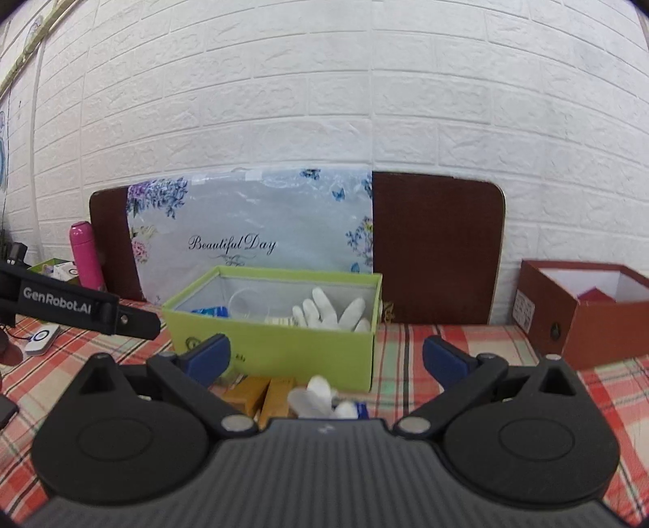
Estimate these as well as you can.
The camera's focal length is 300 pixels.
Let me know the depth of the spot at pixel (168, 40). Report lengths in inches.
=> About 16.4 inches
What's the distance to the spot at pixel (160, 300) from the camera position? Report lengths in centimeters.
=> About 56.7 centimeters
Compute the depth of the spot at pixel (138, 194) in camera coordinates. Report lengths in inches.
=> About 19.8 inches
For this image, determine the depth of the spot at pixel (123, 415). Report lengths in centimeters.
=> About 5.0 centimeters
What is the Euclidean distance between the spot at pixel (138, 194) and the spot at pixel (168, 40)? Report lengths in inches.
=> About 12.9 inches
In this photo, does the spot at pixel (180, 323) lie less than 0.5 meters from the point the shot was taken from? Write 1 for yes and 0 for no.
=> 1
